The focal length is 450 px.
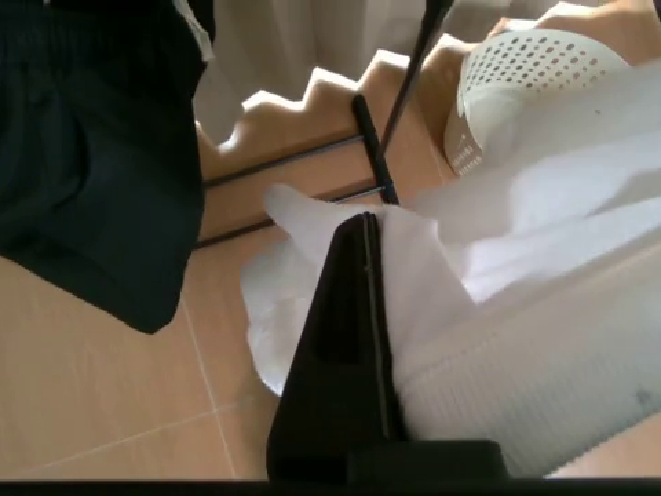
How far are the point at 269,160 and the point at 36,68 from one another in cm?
99.7

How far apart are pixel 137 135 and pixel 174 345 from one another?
38.22 inches

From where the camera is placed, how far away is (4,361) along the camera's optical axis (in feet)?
4.063

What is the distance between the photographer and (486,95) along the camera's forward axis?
1.283 metres

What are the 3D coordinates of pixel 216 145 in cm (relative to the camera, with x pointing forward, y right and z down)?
(125.8, -31.5, -28.6)

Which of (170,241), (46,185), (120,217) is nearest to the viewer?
(46,185)

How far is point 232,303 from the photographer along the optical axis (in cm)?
126.7

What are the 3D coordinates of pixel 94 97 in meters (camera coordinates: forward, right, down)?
(0.347, -0.180, -0.115)

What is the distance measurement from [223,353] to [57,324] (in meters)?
0.463

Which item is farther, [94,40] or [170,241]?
[170,241]

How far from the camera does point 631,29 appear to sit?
1361 millimetres

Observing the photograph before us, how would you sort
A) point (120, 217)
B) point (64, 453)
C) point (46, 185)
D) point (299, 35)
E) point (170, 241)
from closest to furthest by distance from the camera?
1. point (46, 185)
2. point (120, 217)
3. point (170, 241)
4. point (299, 35)
5. point (64, 453)

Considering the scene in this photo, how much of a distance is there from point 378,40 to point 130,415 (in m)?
1.202

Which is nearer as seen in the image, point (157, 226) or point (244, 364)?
point (157, 226)

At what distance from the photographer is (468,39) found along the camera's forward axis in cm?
129.7

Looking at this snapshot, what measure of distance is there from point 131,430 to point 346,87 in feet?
3.710

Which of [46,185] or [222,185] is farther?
[222,185]

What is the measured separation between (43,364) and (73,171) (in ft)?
3.711

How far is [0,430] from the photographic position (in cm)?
121.5

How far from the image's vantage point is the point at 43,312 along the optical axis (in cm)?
125.7

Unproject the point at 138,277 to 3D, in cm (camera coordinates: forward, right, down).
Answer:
(51.1, -21.5, 3.3)

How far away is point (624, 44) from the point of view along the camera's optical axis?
1353mm

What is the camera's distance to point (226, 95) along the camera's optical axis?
44.01 inches
